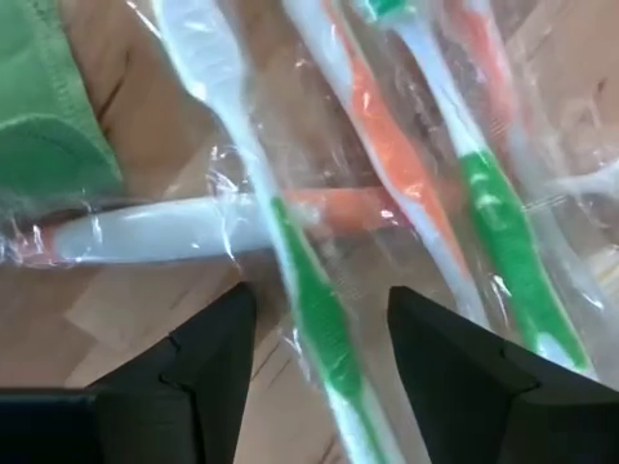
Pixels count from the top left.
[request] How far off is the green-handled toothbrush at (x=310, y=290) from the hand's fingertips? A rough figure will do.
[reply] Estimated at 0.02 m.
